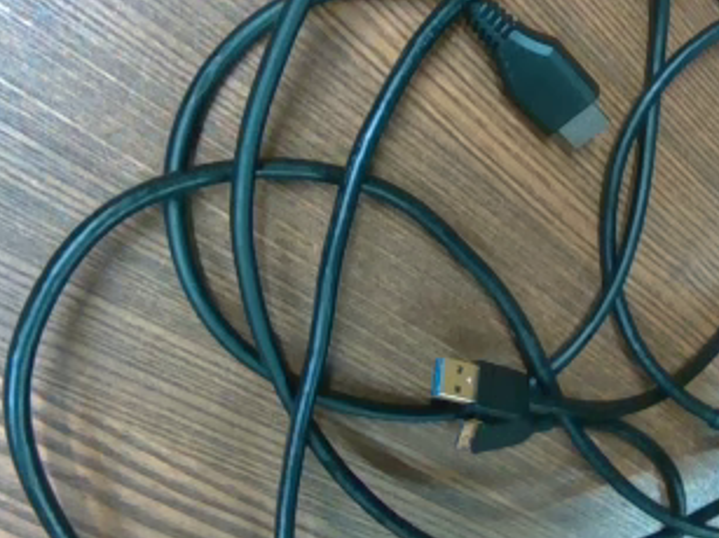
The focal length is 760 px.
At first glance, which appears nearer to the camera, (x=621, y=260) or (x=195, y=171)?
(x=195, y=171)

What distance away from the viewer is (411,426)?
241 mm

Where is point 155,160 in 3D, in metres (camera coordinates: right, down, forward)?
(-0.050, -0.027, 0.209)

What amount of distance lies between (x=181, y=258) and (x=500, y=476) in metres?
0.127

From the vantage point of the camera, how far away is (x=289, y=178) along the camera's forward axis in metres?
0.211

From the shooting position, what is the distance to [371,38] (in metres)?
0.219

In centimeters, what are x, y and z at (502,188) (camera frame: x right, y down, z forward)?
(4.5, -2.5, 23.6)

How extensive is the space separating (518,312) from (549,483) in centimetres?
7.0

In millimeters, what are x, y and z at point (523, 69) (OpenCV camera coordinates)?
(47, -57, 216)

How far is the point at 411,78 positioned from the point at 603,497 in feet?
0.537

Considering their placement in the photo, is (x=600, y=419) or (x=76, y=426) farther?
(x=600, y=419)

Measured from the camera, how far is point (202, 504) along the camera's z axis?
22.7 cm

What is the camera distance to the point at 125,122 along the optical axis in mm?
206

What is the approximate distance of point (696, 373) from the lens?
0.866 feet

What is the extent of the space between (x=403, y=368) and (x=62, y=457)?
3.80 inches

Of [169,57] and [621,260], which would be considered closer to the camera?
[169,57]

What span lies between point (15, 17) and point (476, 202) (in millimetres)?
126

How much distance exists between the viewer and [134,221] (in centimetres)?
21.0

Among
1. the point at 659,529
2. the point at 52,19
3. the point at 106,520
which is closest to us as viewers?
the point at 52,19

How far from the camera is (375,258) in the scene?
0.229 meters

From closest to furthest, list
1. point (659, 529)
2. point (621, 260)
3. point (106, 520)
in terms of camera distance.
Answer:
point (106, 520) < point (621, 260) < point (659, 529)

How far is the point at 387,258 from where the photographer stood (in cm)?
23.0

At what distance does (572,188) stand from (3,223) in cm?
16.0
